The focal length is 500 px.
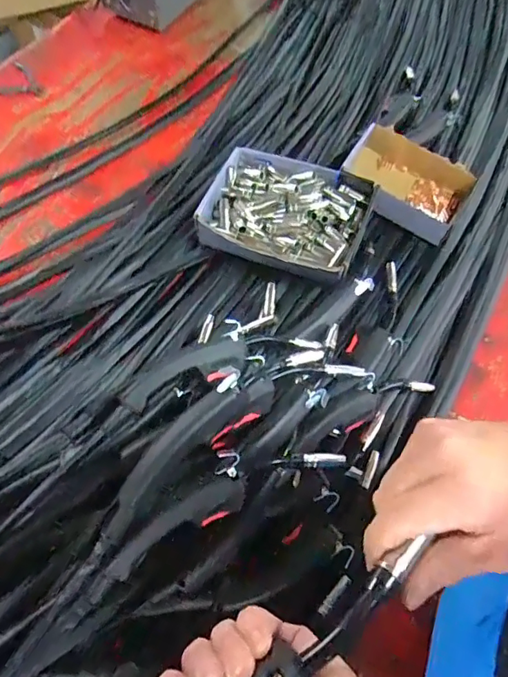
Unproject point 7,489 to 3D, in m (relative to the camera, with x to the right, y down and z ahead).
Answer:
(-0.279, 0.170, 0.568)

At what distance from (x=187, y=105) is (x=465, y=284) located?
0.674m

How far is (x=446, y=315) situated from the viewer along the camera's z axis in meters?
0.792

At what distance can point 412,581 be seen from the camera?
0.936 feet

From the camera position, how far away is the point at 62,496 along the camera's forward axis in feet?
1.926

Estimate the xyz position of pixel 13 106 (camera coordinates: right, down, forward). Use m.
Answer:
(-0.522, -0.503, 1.090)

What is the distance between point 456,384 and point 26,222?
30.93 inches

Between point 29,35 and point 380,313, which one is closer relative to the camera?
point 380,313

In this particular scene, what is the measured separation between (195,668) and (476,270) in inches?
29.52

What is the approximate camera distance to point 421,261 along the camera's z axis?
0.817 meters

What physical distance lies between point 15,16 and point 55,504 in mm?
2349

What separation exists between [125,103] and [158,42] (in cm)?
16.2

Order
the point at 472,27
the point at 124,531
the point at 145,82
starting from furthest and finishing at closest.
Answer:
the point at 472,27 > the point at 145,82 > the point at 124,531

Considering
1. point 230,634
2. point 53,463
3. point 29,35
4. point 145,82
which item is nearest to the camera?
point 230,634

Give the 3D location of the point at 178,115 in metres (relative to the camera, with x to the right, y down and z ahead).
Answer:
(-0.158, -0.463, 1.046)

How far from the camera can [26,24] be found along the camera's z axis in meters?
2.158

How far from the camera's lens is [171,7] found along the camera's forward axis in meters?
1.164

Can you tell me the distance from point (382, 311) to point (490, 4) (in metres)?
1.147

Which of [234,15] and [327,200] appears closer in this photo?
[327,200]

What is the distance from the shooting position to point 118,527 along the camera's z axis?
501 mm

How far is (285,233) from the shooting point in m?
0.778

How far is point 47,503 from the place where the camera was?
580 millimetres

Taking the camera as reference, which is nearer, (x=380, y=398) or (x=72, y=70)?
(x=380, y=398)
